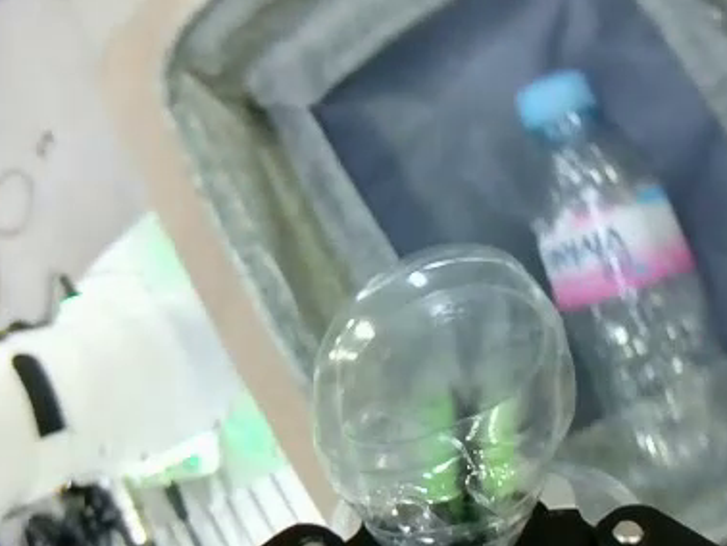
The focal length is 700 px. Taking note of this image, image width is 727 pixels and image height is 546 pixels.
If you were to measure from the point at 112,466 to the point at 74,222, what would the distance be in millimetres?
1362

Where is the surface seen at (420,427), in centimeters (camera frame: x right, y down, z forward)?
(0.8, 2.3, 10.1)

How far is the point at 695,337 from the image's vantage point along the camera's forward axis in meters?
0.253

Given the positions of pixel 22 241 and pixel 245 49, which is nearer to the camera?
pixel 245 49

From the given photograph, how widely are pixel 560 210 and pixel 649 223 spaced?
0.114 feet

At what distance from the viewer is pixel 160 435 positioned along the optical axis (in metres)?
0.518

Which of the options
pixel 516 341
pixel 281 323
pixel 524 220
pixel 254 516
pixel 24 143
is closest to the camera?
pixel 516 341

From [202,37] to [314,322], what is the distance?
0.139 m

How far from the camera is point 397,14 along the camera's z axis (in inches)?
12.86

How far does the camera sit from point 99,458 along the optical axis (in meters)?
0.473

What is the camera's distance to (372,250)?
1.135 ft

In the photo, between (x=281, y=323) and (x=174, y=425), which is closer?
(x=281, y=323)

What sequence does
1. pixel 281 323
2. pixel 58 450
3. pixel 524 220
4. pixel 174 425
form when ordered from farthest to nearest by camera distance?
pixel 174 425
pixel 58 450
pixel 524 220
pixel 281 323

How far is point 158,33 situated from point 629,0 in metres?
0.277

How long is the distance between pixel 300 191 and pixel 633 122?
0.166 m

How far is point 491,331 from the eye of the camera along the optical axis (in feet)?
0.350

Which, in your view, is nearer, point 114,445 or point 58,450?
point 58,450

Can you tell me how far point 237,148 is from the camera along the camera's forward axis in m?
0.331

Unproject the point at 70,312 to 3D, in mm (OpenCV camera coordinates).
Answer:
(-231, 31, 520)

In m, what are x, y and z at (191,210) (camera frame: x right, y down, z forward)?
(-0.102, -0.036, 0.405)

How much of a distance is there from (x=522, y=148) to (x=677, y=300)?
0.103m

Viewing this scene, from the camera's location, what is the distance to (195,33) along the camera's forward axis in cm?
30.2

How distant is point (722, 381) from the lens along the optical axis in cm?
25.8
